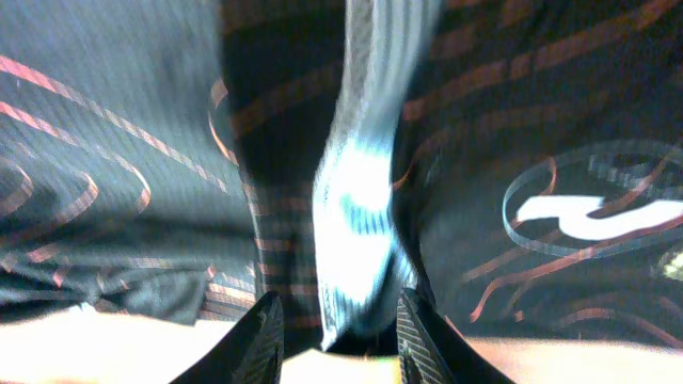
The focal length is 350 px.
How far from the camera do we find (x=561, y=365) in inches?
7.34

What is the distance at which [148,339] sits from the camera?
0.643 ft

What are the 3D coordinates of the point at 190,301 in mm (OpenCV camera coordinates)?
(-63, 48, 148)

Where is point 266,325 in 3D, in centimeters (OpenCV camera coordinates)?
(-1.6, 2.9, 7.5)

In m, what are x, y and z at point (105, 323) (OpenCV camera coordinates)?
(-0.127, 0.072, 0.186)

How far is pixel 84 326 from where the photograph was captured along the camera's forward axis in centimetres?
19.0

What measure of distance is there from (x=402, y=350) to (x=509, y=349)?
0.415 ft

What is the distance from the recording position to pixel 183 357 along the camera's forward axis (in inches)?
8.26

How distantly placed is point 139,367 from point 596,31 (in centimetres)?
28.3

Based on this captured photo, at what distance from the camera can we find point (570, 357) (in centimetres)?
18.0

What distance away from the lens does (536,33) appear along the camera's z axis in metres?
0.078

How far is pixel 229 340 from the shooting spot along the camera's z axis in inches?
2.62

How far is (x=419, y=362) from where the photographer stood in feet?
0.222

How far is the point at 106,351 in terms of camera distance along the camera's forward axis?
0.211m
